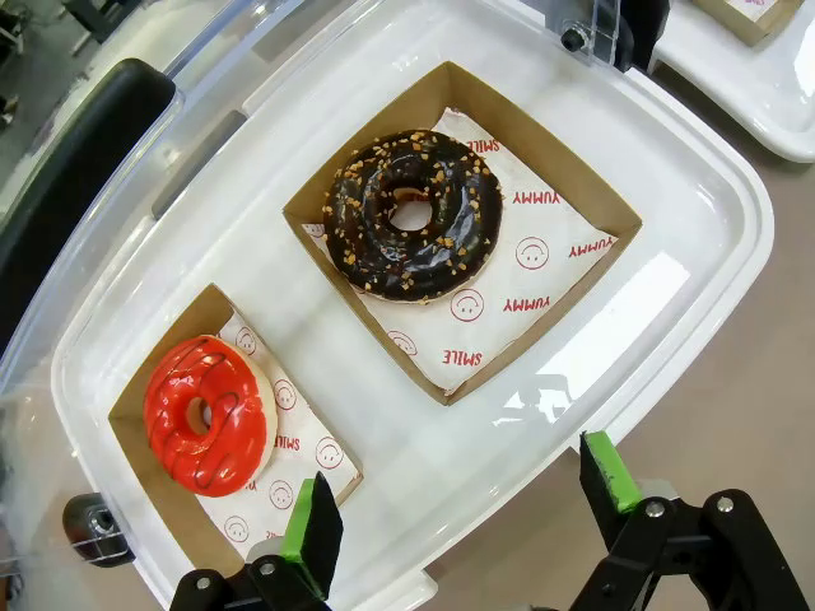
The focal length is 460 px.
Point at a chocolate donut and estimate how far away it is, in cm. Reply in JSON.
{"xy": [397, 264], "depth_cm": 22.7}
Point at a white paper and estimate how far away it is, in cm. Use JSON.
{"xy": [451, 336], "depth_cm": 23.4}
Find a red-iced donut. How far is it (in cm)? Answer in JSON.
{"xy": [213, 461], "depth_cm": 23.6}
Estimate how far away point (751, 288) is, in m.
0.212
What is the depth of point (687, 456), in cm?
21.2
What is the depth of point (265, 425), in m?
0.242
